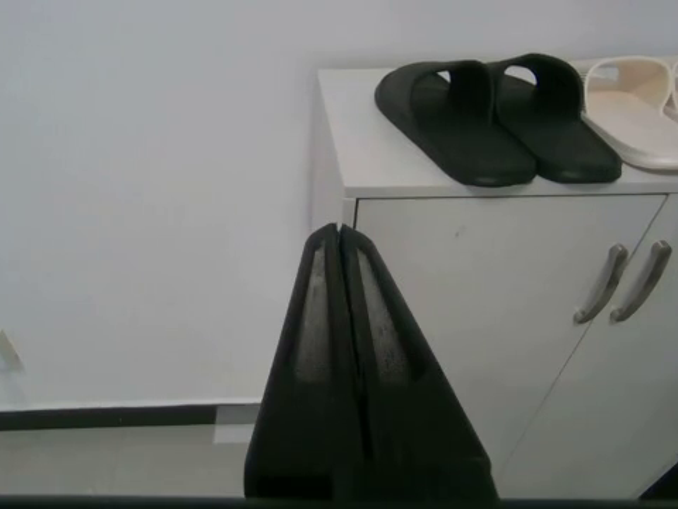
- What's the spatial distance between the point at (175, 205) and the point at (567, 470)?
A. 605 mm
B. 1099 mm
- A. 605 mm
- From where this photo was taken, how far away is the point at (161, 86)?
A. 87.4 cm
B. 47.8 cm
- B. 47.8 cm
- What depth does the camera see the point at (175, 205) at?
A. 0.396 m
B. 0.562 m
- B. 0.562 m
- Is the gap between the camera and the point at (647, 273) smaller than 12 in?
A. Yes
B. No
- B. No
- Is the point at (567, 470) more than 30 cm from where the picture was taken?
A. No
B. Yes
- B. Yes
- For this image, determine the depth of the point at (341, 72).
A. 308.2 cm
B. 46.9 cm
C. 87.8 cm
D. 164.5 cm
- B. 46.9 cm
